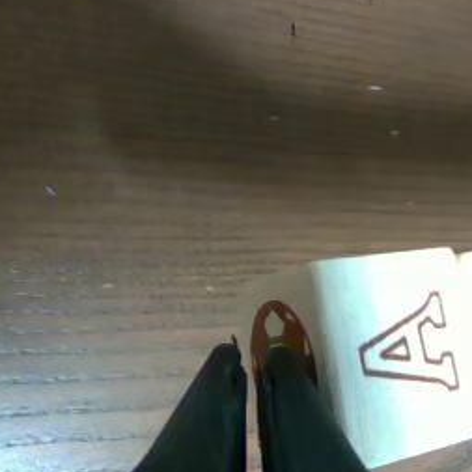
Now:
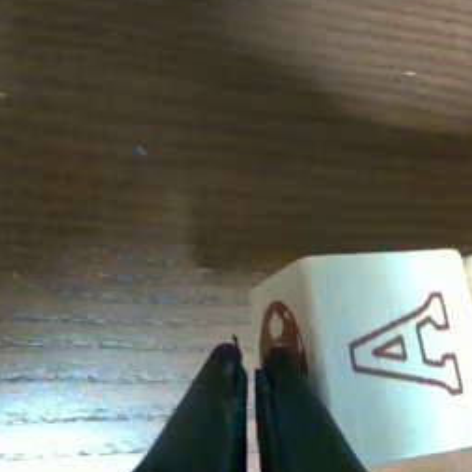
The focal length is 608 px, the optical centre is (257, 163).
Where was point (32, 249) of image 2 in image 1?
out of view
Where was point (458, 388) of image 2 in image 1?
moved
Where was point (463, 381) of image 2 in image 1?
moved
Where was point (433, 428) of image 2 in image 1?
moved
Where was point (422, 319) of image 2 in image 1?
moved
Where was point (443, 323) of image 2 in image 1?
moved
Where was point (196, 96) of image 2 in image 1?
[94, 145]
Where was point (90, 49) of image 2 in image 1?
[4, 112]
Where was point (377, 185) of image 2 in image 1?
[251, 210]
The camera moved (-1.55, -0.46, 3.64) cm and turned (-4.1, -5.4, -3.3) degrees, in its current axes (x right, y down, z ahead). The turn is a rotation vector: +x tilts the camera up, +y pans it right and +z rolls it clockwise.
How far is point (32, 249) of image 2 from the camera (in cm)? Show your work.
Match in image 1: out of view, so can't triangulate
Depth by eye ≈ 12.7 cm
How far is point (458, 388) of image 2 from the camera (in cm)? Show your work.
Match in image 1: it moved, so can't triangulate
Depth by eye ≈ 9.6 cm
